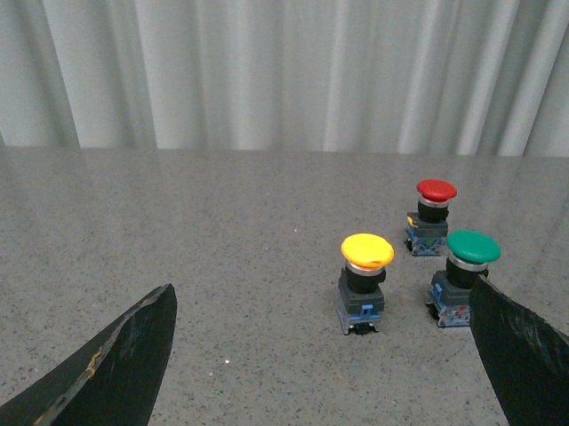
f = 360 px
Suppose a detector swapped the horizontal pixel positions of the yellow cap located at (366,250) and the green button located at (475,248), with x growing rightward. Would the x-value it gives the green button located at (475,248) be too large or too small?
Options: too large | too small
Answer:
too small
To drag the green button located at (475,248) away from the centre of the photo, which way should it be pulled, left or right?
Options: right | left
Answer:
right
